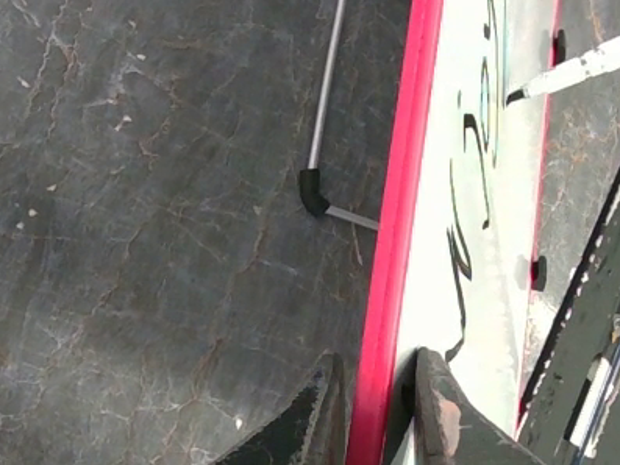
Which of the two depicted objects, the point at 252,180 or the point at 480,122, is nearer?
the point at 480,122

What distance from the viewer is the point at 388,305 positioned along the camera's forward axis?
0.403ft

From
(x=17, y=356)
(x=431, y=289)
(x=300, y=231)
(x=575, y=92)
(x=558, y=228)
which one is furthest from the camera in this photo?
(x=575, y=92)

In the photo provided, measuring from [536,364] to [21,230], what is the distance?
0.315 meters

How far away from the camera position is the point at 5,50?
30.5cm

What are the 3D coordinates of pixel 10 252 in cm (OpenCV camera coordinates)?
(-12.3, 0.9, 29.2)

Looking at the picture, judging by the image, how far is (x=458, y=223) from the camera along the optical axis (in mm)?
175

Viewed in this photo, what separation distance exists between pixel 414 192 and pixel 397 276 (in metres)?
0.017

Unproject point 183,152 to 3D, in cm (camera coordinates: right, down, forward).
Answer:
(-5.9, -3.8, 33.6)

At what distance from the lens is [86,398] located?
297 millimetres

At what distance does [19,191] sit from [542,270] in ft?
1.026

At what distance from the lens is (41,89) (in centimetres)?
30.9

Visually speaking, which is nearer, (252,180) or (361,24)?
(252,180)

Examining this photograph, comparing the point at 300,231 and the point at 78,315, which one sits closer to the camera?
the point at 78,315

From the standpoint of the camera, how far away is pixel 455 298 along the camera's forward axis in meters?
0.174

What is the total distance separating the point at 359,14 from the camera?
0.400 metres

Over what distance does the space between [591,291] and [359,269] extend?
0.200 m

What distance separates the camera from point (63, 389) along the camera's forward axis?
0.961 ft

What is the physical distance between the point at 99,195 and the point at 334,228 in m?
0.122

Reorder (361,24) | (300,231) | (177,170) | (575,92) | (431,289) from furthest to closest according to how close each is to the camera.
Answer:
(575,92) > (361,24) > (300,231) > (177,170) > (431,289)

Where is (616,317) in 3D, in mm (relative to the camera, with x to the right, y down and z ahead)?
(227, 63, 475)

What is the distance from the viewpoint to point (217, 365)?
0.326 meters

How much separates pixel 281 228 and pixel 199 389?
0.091 meters
